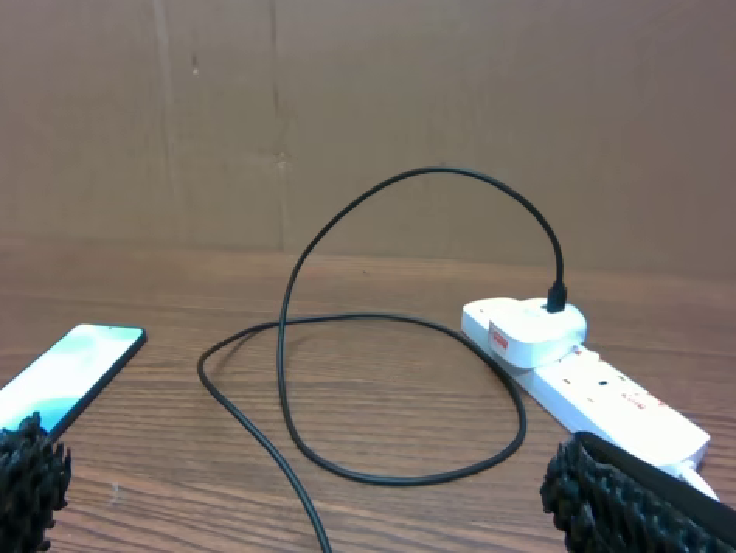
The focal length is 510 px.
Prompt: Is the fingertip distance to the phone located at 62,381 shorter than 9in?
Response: no

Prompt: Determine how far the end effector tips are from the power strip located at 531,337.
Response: Looks like 316mm.

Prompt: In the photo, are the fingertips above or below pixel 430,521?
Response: The fingertips appear above pixel 430,521 in the photo.

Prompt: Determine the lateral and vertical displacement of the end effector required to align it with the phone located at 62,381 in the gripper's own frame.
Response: You'd move 208mm left and 178mm down.

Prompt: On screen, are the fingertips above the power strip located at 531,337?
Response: No.

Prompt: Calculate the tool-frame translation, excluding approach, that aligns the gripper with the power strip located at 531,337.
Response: Shift 154mm right and 126mm down.

